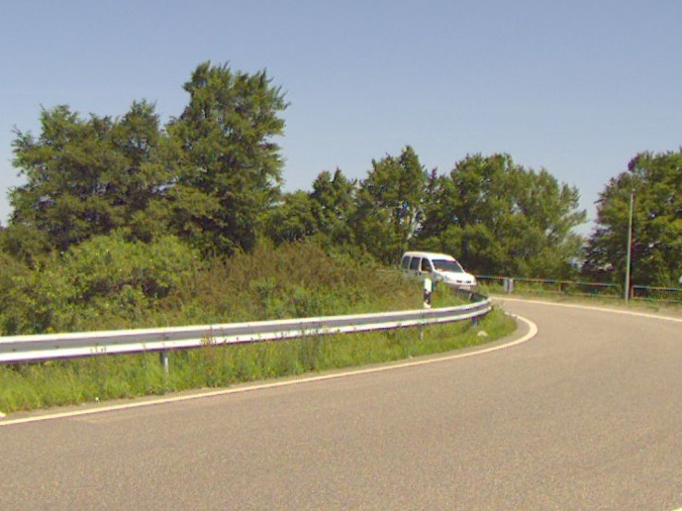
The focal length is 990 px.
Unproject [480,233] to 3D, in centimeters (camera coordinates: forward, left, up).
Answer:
(6510, -832, 129)

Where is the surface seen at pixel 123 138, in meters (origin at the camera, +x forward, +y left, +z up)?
(44.17, 9.77, 5.09)

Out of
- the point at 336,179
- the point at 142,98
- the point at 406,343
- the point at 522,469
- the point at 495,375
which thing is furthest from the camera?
the point at 336,179

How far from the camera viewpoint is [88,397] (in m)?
10.8

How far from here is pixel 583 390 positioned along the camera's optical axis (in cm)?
1247

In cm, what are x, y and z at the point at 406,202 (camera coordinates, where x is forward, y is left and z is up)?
(7167, -429, 353)

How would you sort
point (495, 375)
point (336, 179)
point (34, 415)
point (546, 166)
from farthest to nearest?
point (336, 179), point (546, 166), point (495, 375), point (34, 415)

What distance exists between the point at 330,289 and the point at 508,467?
57.8 feet

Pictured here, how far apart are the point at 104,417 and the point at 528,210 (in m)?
58.3

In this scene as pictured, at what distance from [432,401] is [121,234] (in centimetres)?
3267

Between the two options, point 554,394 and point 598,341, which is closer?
point 554,394

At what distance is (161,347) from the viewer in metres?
13.1

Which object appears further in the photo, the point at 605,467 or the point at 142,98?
the point at 142,98

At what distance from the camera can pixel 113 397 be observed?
10729 mm

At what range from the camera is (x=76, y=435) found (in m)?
8.30

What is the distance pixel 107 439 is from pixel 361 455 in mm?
2103

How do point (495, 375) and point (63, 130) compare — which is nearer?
point (495, 375)

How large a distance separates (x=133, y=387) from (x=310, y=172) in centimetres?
6853

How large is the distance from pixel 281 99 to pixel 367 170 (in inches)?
958

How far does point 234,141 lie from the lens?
4432cm

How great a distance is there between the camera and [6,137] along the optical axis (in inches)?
1749

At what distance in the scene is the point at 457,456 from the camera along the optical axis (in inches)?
316

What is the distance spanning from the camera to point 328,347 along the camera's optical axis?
623 inches
